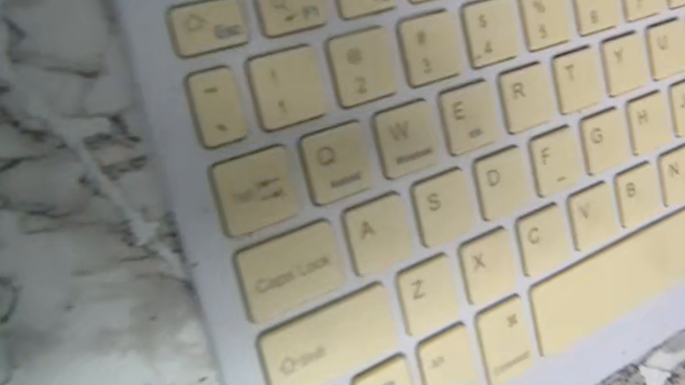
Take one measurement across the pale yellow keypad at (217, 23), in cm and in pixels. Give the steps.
Real size ≈ 1.4 cm
Edge pixels: (170, 34), (244, 18)
Size in pixels = √((244 - 170)² + (34 - 18)²) = 76 px
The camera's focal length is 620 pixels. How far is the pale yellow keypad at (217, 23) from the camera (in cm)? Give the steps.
Distance from the camera = focal length · real size / size in pixels = 620 · 1.4 / 76 = 11.4 cm
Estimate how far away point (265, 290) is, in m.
0.129
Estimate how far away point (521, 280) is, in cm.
16.1
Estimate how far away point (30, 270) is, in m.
0.109
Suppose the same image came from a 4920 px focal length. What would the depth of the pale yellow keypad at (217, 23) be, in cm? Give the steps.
Distance from the camera = focal length · real size / size in pixels = 4920 · 1.4 / 76 = 90.6 cm
